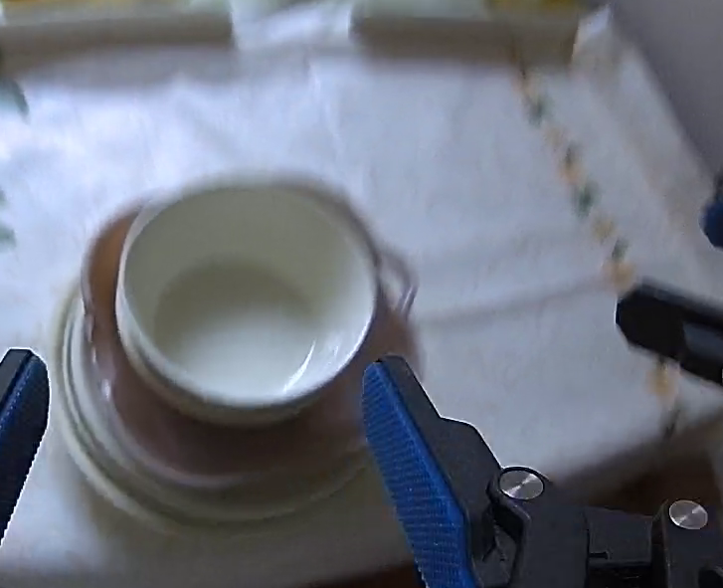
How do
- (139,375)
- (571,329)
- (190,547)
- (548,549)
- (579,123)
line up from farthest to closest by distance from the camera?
(579,123)
(571,329)
(190,547)
(139,375)
(548,549)

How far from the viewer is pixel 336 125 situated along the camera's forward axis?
49.6cm

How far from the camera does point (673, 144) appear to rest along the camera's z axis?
53.8 cm

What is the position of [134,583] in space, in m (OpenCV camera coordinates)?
(-0.120, 0.173, 0.310)

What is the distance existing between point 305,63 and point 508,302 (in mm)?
269

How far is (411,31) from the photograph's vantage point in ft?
1.822

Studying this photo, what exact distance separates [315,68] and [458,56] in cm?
15.6

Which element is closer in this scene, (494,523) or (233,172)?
(494,523)

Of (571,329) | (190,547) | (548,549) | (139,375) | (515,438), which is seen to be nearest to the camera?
(548,549)

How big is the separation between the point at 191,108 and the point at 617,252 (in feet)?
1.298

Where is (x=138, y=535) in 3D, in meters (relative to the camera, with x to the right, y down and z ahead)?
(-0.119, 0.142, 0.315)

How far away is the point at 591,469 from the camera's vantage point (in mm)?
427

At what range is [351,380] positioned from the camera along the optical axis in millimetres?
299

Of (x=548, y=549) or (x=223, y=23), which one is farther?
(x=223, y=23)

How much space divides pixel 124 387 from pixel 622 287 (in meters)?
0.423

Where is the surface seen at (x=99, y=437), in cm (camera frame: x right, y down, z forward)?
(-12.9, 7.7, 28.7)

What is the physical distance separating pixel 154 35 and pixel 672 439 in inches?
21.95

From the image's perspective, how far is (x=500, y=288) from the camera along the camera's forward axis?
47.6cm

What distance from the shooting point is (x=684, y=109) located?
3.148 feet

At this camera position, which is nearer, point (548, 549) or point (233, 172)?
point (548, 549)

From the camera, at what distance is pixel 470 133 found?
21.12 inches

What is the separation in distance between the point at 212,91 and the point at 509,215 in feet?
0.890

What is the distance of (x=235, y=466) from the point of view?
27.3 cm
